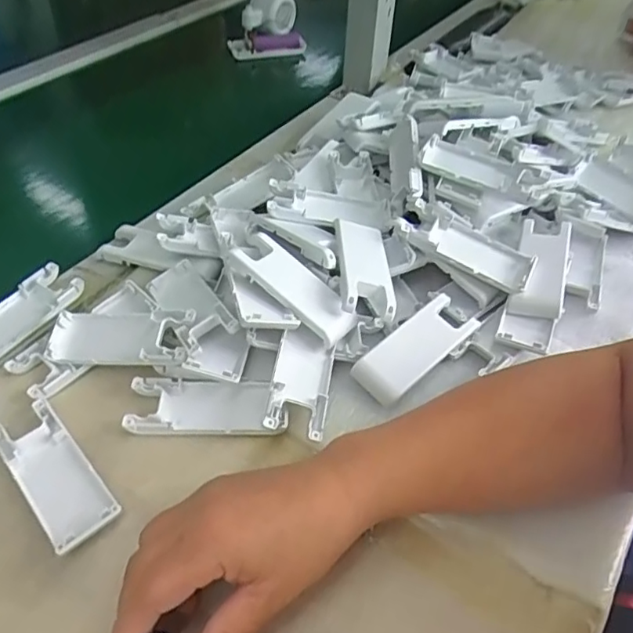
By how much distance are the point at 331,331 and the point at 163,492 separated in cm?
14.8

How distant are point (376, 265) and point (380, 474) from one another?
0.579 ft

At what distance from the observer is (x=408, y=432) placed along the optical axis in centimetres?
31.8

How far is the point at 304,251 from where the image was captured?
432 millimetres

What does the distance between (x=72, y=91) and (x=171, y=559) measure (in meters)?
1.139

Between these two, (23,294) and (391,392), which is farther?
(23,294)

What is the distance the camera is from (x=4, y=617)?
303mm

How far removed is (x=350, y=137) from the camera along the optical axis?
558 millimetres

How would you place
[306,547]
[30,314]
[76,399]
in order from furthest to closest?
1. [30,314]
2. [76,399]
3. [306,547]

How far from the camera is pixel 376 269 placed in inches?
16.54

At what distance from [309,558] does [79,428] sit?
0.186 meters

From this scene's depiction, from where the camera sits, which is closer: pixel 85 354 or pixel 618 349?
pixel 618 349

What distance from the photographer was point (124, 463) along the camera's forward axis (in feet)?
1.163

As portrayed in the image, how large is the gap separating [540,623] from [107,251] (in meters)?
0.402

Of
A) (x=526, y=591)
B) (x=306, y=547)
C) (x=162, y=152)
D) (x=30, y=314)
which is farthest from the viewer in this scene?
(x=162, y=152)

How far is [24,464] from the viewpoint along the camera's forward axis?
350 millimetres

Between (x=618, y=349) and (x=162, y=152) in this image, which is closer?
(x=618, y=349)

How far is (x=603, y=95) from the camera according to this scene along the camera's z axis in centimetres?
72.6

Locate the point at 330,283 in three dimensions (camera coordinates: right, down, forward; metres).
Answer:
(0.011, -0.024, 0.414)

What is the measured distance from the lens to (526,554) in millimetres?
328

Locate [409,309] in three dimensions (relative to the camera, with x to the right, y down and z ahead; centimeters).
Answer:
(7.3, -0.6, 44.8)

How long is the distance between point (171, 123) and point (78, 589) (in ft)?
3.308

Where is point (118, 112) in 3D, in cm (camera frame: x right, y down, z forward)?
(-40.4, -41.7, 116.3)
